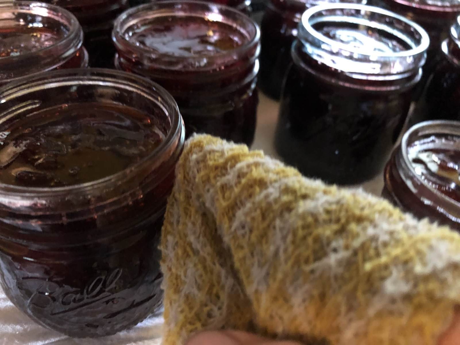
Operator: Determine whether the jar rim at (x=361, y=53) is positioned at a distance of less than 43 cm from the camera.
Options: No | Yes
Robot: Yes
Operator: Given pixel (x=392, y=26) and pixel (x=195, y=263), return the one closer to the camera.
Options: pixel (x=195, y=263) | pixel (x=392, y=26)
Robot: pixel (x=195, y=263)
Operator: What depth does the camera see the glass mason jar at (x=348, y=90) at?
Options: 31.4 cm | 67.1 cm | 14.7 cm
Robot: 31.4 cm
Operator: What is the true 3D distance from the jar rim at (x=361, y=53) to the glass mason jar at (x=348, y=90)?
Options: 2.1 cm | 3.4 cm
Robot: 2.1 cm
